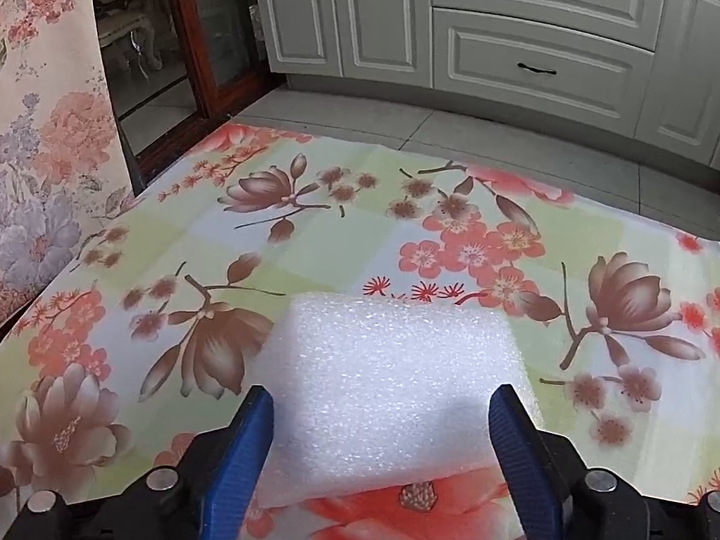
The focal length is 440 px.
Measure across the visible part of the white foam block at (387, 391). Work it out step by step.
Physical span: about 6.0 cm
Opposite edges: (372, 298), (403, 484)
Apparent span = sqrt((403 - 372)^2 + (484 - 298)^2) = 189 px
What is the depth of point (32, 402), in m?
0.169
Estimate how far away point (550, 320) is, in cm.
18.2
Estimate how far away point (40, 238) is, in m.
0.436
